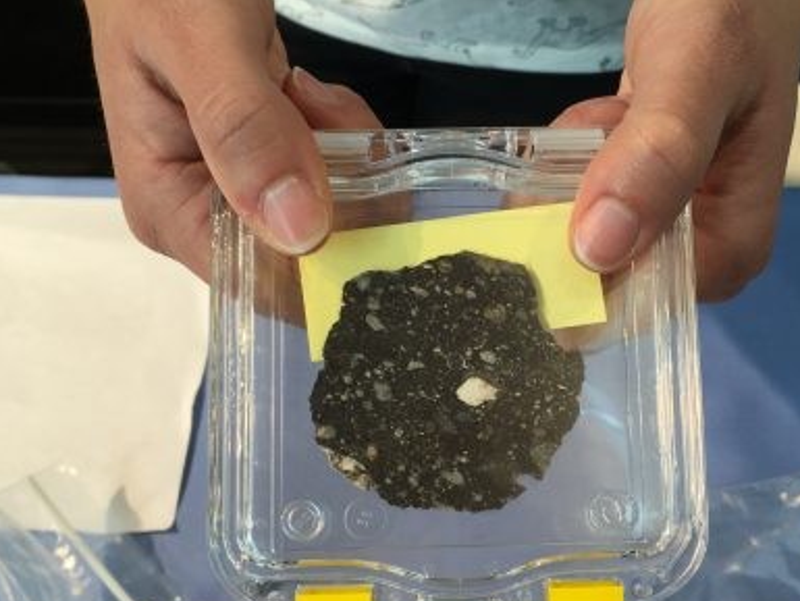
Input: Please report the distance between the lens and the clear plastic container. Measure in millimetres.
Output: approximately 308 millimeters
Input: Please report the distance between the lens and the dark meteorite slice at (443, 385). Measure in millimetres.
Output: approximately 308 millimeters
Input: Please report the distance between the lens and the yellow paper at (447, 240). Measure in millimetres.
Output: approximately 320 millimeters
